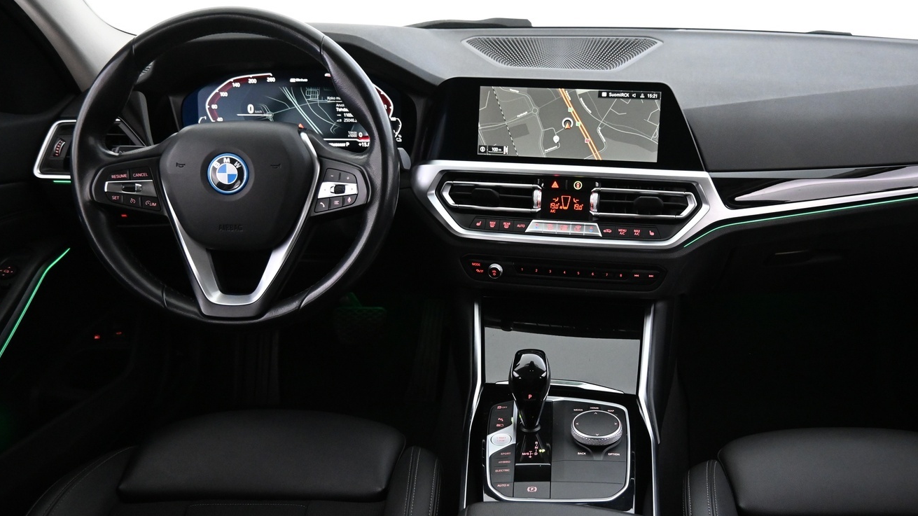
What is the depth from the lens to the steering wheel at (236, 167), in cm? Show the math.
Edge pixels: (71, 167), (401, 167)
Physical span across the line of sight ≈ 39.3 cm
Apparent span = 401 − 71 = 330 px
Focal length ≈ 760 px
Distance from the camera = focal length × physical span / apparent span = 760 × 39.3 / 330 = 90.5 cm
